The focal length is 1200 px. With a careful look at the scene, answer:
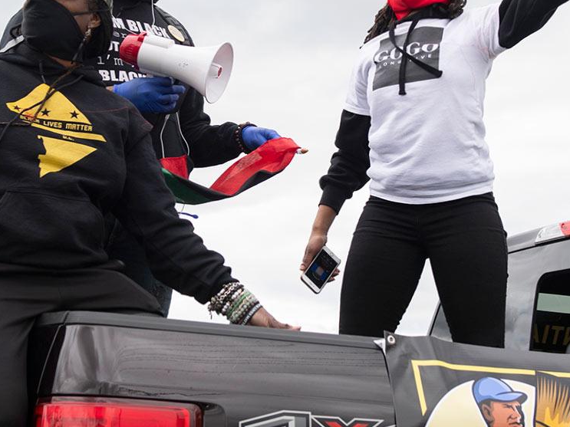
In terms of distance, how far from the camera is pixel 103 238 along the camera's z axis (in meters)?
2.81

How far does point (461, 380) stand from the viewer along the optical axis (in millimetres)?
2383

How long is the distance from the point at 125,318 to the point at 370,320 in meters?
1.45

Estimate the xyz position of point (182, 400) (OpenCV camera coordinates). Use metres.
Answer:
(-0.18, 0.33, 2.13)

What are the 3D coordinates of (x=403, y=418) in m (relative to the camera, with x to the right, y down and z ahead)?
(0.23, 0.39, 2.28)

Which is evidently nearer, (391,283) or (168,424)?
(168,424)

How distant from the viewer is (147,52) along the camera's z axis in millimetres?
3635

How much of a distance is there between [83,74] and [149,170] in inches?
11.2

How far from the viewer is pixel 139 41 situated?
3656 millimetres

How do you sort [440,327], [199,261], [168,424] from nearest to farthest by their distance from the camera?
[168,424] < [199,261] < [440,327]

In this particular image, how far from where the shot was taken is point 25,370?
2.36 metres

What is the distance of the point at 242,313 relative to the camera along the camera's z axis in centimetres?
279

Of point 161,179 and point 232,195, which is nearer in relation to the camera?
point 161,179

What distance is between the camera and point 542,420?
2.41 m

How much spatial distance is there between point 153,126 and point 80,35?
29.9 inches

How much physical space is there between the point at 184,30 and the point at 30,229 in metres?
1.67

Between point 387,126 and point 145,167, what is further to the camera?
point 387,126

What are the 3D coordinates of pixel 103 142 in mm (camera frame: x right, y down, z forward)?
(-422, -165, 2809)

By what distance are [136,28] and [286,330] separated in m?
1.80

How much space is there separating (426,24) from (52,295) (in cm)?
165

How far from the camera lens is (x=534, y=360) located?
8.17ft

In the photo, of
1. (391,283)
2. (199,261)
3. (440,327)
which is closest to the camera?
(199,261)

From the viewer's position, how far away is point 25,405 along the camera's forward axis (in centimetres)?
230
